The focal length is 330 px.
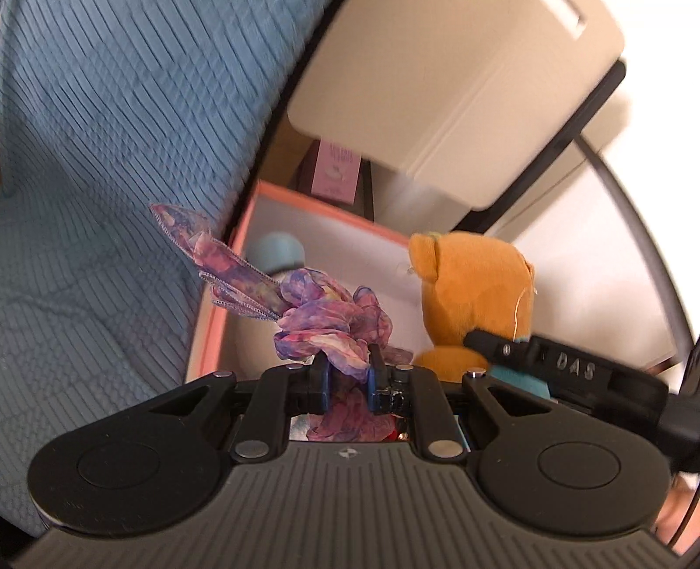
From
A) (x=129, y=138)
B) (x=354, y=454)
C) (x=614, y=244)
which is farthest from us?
(x=614, y=244)

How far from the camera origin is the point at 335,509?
0.045m

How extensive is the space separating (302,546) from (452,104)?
379 millimetres

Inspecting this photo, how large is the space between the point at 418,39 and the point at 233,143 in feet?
0.663

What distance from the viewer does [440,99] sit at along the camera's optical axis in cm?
30.8

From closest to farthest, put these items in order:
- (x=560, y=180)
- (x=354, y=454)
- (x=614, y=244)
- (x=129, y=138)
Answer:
(x=354, y=454) → (x=129, y=138) → (x=614, y=244) → (x=560, y=180)

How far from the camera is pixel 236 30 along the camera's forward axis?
0.193 m

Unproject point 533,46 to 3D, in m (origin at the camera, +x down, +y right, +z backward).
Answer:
(-0.250, 0.194, -0.244)

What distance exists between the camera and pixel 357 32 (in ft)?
0.791

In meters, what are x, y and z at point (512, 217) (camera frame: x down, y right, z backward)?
(-0.109, 0.274, -0.509)

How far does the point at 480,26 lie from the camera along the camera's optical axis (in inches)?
9.15

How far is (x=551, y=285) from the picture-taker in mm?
407

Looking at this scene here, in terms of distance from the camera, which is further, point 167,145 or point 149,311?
point 149,311

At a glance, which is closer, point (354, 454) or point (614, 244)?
point (354, 454)

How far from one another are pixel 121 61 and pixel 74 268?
27.6cm

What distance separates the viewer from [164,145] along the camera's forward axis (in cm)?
27.2

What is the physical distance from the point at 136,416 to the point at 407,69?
1.124 ft

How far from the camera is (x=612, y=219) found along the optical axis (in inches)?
13.05

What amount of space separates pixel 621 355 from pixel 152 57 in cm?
58.0

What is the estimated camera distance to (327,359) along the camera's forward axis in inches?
4.73

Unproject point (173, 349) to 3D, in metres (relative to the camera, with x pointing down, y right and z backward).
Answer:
(0.083, -0.217, -0.358)

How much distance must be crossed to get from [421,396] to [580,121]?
1.390 feet
